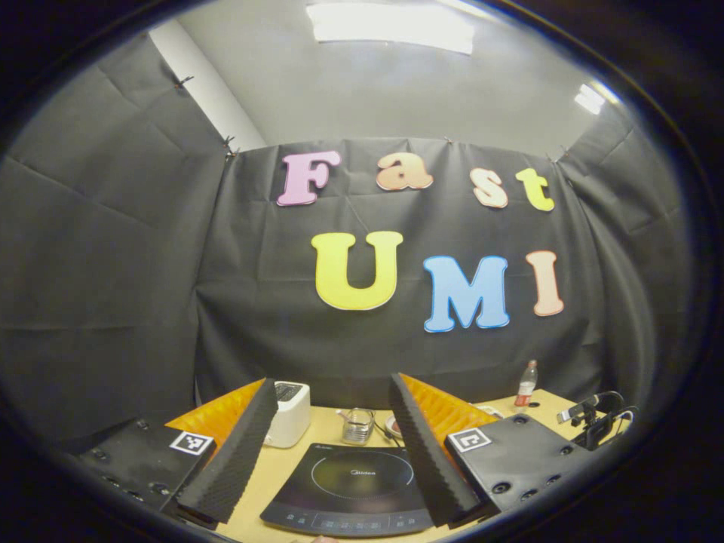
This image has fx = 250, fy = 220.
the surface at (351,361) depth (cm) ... 87
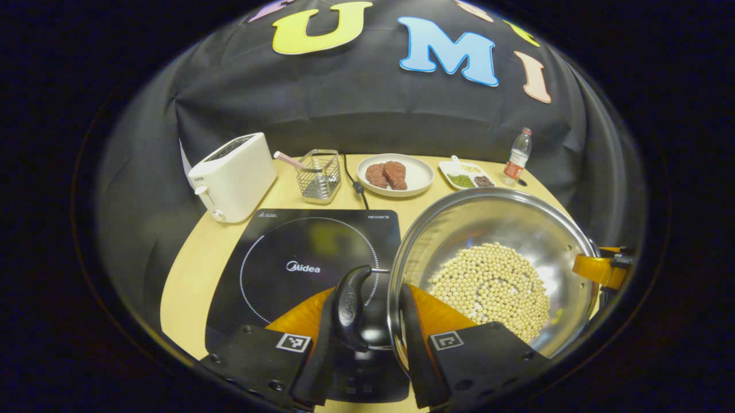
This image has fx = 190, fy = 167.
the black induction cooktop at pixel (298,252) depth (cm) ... 24
